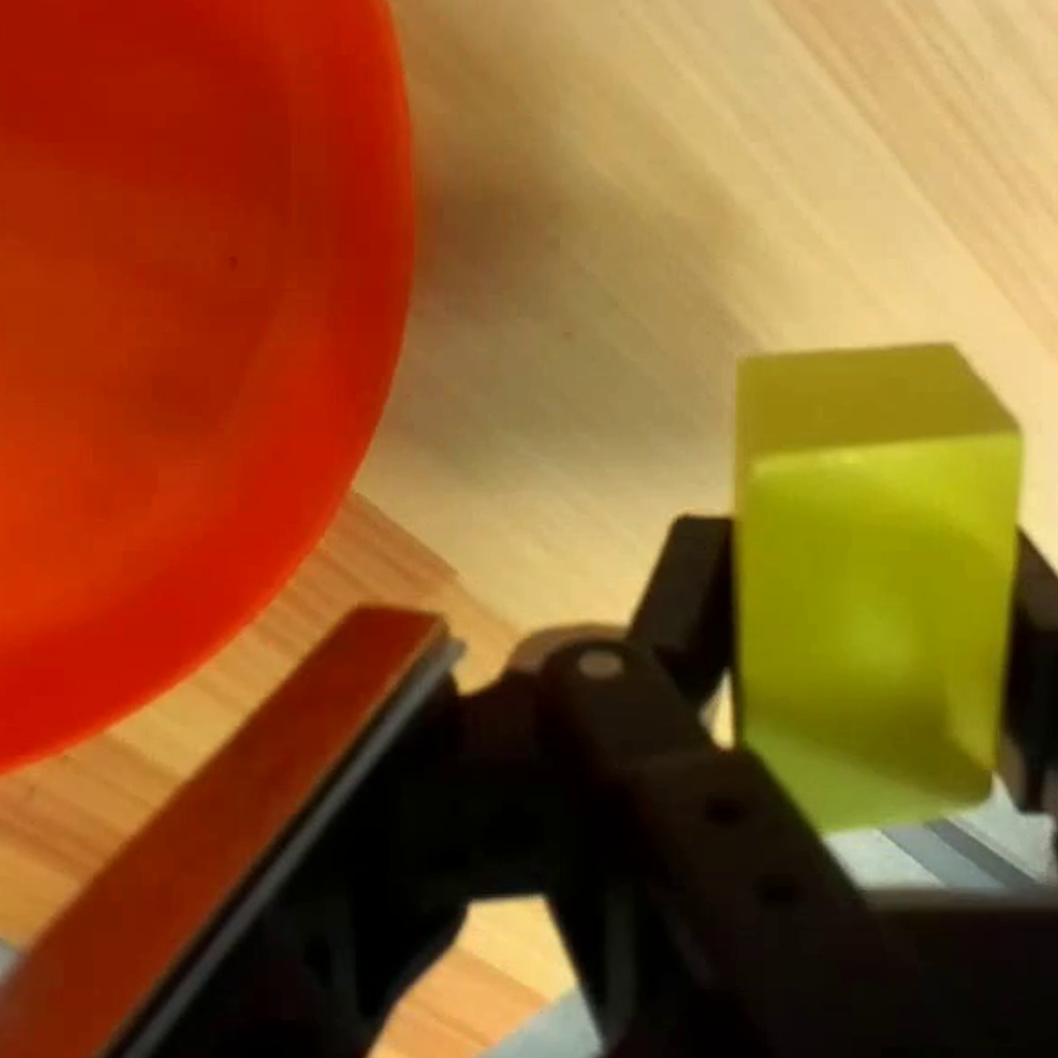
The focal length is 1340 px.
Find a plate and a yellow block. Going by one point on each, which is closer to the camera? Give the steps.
Plate: at (55, 396), depth ≈ 18.6 cm
Yellow block: at (891, 579), depth ≈ 13.6 cm
Comparison: 13.6 < 18.6
Answer: yellow block
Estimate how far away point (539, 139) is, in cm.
18.6
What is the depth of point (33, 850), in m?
0.217
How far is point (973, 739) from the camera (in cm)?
14.0
